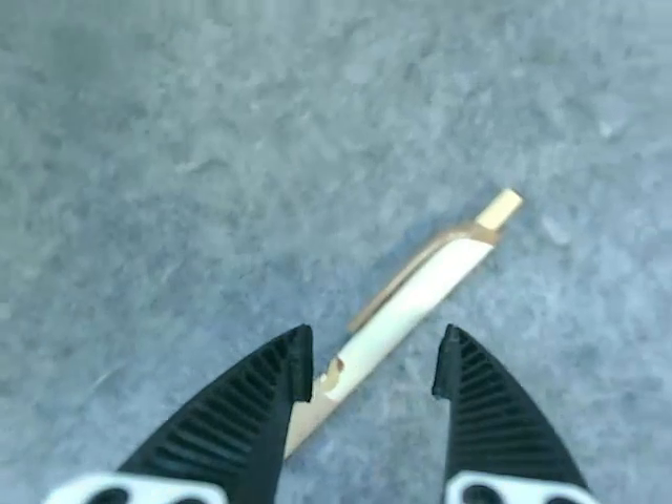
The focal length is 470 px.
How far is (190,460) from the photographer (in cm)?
8.2

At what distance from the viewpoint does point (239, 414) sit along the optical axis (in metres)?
0.09

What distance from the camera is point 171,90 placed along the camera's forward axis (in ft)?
0.47

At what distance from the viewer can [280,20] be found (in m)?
0.13

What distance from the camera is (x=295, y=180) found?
0.462 feet

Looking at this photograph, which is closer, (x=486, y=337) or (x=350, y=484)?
(x=486, y=337)

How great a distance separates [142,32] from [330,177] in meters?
0.07

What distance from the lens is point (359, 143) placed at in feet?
0.44

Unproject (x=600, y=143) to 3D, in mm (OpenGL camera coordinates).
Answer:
(64, 28, -120)

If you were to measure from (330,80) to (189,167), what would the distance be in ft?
0.17

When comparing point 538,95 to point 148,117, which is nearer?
point 538,95

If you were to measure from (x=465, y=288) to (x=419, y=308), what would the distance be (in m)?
0.01

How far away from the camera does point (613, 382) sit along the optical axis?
13.3cm

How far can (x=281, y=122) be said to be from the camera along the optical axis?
0.14m

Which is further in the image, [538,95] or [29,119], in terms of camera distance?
[29,119]

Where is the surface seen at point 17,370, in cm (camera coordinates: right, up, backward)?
(-12.8, -4.6, -18.4)

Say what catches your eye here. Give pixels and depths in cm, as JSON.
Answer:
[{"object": "pen", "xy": [420, 294], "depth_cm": 13.3}]
